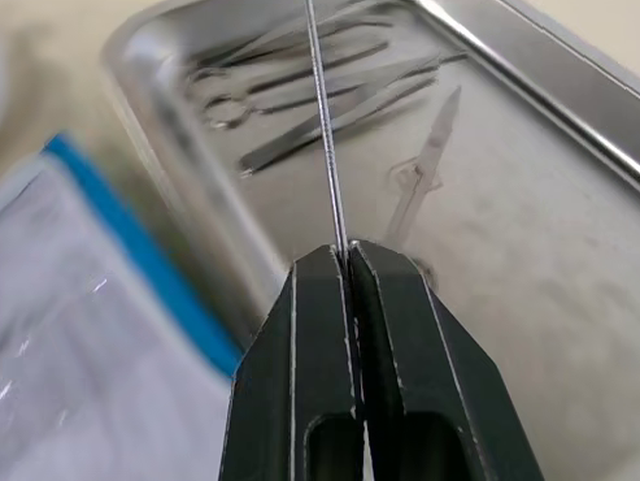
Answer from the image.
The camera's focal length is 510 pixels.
What's the camera depth reading for the surface at x=249, y=254? Tell me briefly. Answer: Maybe 8.0 inches.
In terms of distance from the camera, does the surface at x=373, y=280 exceed the surface at x=138, y=113? Return a boolean. Answer: false
Report the depth value at the surface at x=439, y=161. Tell me briefly. Answer: The depth is 9.5 inches.
Depth reading at the surface at x=612, y=169? Tell me briefly. Answer: Looks like 9.4 inches.
Estimate the true distance between the surface at x=236, y=60 and the surface at x=439, y=161. Tell me briefly. Answer: approx 4.9 inches
